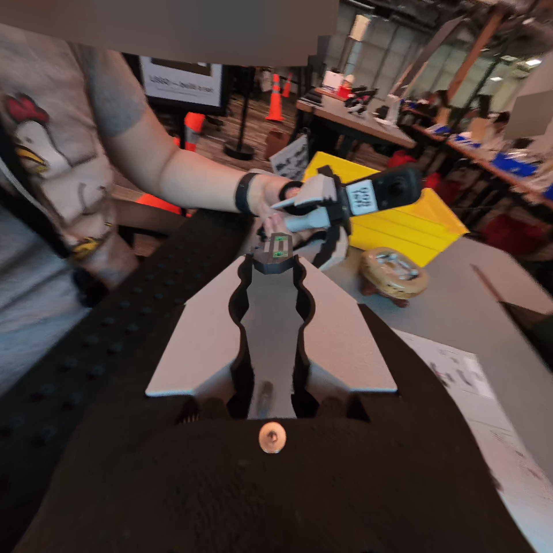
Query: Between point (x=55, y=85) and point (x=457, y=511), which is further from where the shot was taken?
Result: Point (x=55, y=85).
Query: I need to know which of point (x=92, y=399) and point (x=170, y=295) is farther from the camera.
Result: Point (x=170, y=295).
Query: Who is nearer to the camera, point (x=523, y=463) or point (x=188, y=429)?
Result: Point (x=188, y=429).
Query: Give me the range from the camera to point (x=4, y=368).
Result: About 8.0 in.
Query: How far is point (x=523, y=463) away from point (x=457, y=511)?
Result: About 12.6 in.
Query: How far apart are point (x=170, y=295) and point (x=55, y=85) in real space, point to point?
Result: About 8.4 in.
